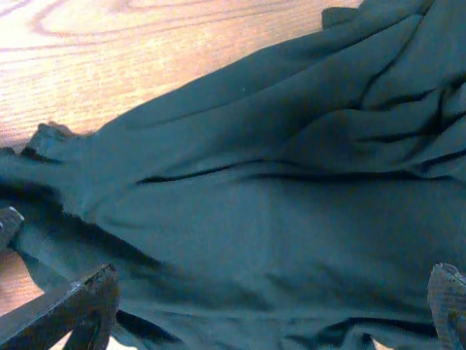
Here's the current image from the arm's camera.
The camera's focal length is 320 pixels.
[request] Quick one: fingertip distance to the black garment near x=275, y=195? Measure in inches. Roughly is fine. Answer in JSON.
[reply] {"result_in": 7}
